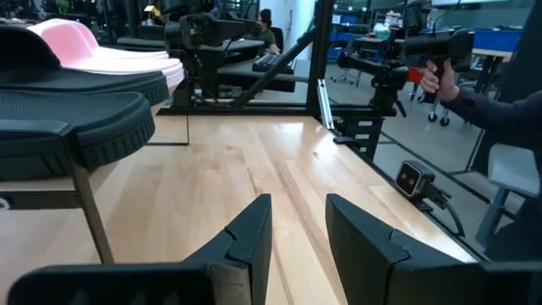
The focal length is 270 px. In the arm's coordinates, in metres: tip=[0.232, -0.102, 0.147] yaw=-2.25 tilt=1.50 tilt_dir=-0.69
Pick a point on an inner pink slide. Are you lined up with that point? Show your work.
Inner pink slide: at (61, 35)
Where the gripper would land if lowered straight down: below the image
Error right in the image ≈ -0.256 m
Error up in the image ≈ 0.245 m
Image right, in the arm's axes = (cos(yaw), sin(yaw)) = (cos(-2.25), sin(-2.25)) = (-0.628, -0.778)
Image up, in the arm's axes = (-sin(yaw), cos(yaw)) = (0.778, -0.628)
Move = error right × image right + error up × image up = -0.256 × (-0.628, -0.778) + 0.245 × (0.778, -0.628) = (0.351, 0.045) m
New position = tip + move = (0.232, -0.102) + (0.351, 0.045) = (0.583, -0.057) m
Length of the move = √(0.351² + 0.045²) = 0.354 m
Lined up (within 0.02 m)? 0.354 ≥ 0.02, so no
